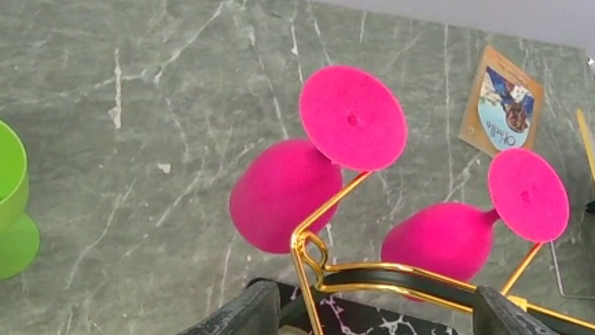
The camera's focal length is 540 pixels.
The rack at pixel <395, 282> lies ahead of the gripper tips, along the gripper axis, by 108 millimeters.
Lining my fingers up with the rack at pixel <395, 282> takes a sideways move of 7 millimeters right.
